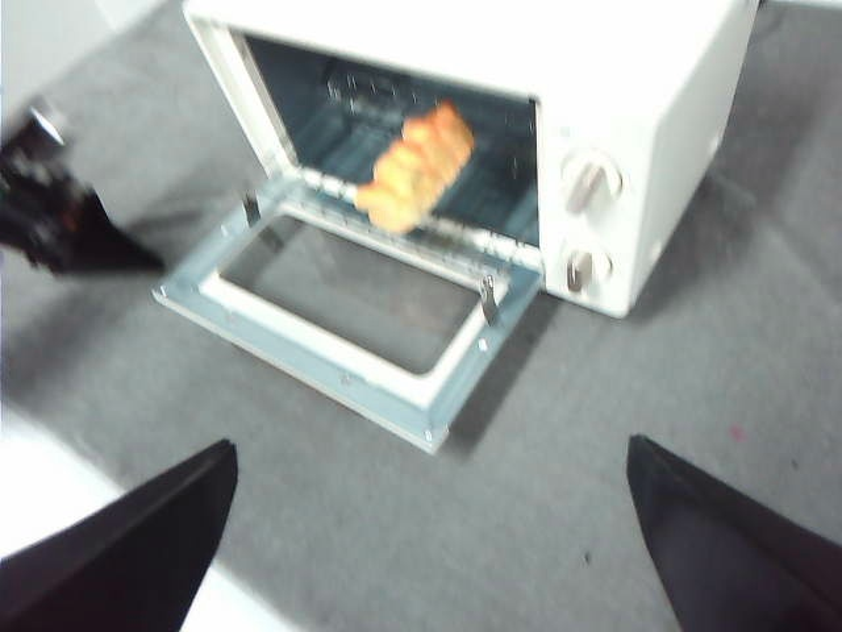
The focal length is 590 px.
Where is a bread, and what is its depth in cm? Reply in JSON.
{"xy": [415, 163], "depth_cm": 42.6}
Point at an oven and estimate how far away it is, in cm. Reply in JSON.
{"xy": [632, 79], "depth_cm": 31.5}
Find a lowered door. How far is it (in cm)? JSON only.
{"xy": [330, 370], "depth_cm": 44.9}
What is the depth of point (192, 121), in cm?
72.2
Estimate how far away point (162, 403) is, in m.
0.498
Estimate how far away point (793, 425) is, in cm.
40.0
